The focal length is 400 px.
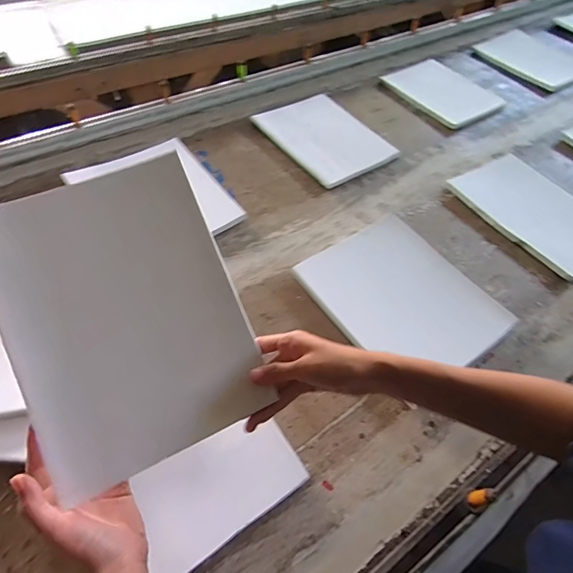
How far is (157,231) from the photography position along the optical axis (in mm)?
405

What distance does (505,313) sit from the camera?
599 millimetres

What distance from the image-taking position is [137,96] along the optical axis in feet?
3.92

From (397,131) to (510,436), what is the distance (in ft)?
2.36

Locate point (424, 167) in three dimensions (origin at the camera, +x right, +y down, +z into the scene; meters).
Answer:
(0.287, -0.248, 0.818)

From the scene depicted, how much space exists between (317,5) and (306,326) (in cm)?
129.3

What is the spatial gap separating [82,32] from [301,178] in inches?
41.87

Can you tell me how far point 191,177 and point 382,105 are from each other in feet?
1.66

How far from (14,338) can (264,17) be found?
1.26 meters

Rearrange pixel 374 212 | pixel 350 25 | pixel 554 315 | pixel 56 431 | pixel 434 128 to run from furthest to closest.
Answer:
1. pixel 350 25
2. pixel 434 128
3. pixel 374 212
4. pixel 554 315
5. pixel 56 431

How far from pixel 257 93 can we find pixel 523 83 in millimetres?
717

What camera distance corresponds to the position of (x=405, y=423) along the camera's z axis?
515mm

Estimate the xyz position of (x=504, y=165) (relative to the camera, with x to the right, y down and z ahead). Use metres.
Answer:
(0.463, -0.258, 0.836)

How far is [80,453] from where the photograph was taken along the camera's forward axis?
0.35m

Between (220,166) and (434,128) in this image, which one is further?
(434,128)

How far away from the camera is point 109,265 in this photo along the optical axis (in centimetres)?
39.5

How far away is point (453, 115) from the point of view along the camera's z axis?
46.14 inches

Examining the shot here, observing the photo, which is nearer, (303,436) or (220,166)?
(303,436)

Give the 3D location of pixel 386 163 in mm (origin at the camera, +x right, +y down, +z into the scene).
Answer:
(205, -253, 806)

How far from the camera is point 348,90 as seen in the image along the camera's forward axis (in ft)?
3.17

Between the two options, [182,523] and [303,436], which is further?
[303,436]

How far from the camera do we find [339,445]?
49.7 centimetres

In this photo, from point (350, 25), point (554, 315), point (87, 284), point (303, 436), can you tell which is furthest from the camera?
point (350, 25)
